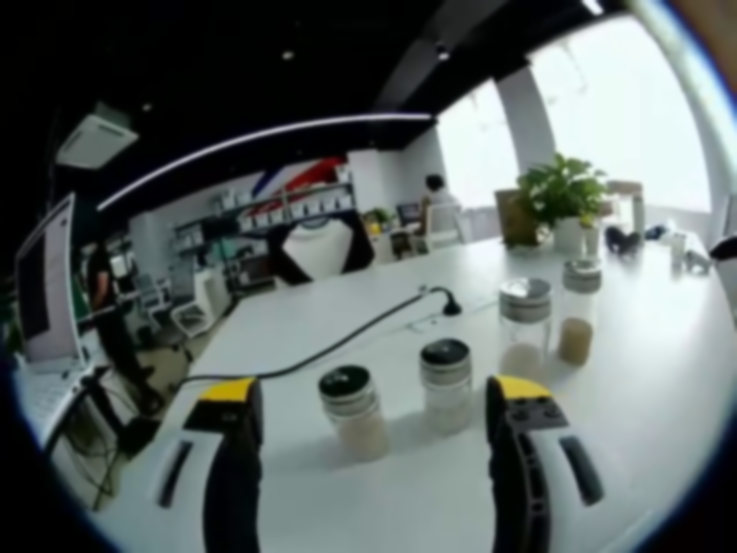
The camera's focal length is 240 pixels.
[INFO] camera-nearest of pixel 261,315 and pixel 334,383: pixel 334,383
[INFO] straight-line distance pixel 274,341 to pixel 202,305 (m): 2.9
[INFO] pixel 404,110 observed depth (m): 3.4
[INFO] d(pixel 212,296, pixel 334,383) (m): 3.5
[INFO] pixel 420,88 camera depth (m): 2.7
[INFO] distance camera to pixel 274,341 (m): 0.5
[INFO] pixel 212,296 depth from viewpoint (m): 2.9
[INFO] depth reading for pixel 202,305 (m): 2.5
